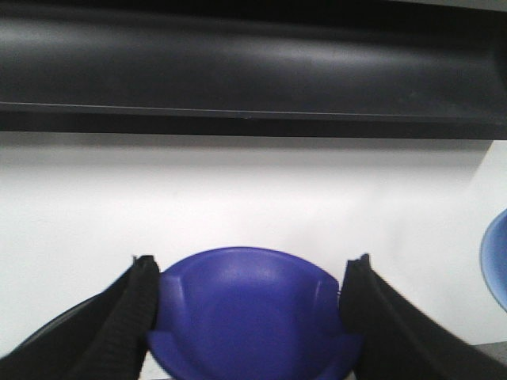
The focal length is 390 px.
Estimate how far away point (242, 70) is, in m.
0.346
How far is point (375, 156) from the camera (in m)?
0.443
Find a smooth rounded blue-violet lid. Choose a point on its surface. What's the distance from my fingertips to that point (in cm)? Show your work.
Where the fingertips would meet: pixel (252, 285), depth ~ 11.6 cm
Smooth rounded blue-violet lid: pixel (247, 313), depth ~ 11.9 cm
Ahead = object depth - fingertip depth = 11.9 - 11.6 = 0.3 cm
Right of the fingertips ~ -0.2 cm
Down from the fingertips ~ 0.9 cm
Distance = sqrt(ahead**2 + right**2 + down**2) = sqrt(0.3**2 + (-0.2)**2 + 0.9**2) = 1.0 cm
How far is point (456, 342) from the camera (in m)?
0.076
